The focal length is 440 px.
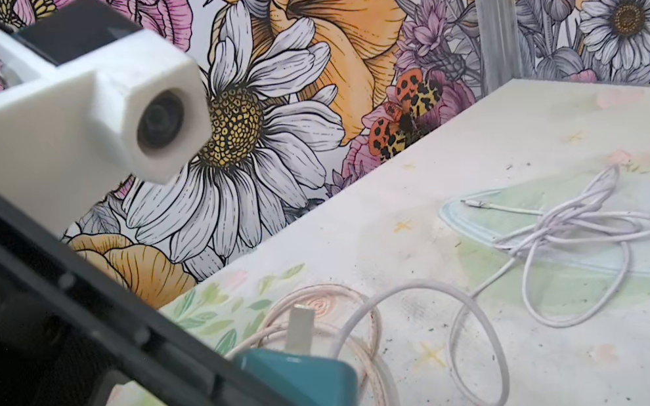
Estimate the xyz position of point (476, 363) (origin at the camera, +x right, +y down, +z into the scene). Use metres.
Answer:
(0.111, 0.111, 0.306)

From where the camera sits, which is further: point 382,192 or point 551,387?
point 382,192

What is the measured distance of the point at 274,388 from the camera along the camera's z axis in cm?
8.1

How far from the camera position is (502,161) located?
1.724 feet

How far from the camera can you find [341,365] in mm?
85

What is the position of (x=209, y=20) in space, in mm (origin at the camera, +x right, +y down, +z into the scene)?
(-136, -197, 569)

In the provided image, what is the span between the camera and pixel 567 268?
0.350 m

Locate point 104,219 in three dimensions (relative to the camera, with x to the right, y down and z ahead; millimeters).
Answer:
(-271, 23, 559)

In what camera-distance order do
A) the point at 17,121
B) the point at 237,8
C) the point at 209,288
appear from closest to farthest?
the point at 17,121
the point at 209,288
the point at 237,8

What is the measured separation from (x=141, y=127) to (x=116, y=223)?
47.8cm

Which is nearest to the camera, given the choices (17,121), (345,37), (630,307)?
(17,121)

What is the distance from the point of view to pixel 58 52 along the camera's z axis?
0.440ft

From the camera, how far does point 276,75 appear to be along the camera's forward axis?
0.616 m

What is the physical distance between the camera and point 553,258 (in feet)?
1.200

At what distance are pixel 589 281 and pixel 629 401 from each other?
105mm

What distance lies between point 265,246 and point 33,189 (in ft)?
1.467

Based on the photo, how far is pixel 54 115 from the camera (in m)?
0.126

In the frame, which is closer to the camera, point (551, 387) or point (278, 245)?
point (551, 387)

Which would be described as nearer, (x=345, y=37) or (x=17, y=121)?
(x=17, y=121)

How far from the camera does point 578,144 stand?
49.6 centimetres

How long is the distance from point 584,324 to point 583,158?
0.228 m

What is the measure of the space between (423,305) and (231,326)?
0.207 metres

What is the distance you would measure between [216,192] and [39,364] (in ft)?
1.633
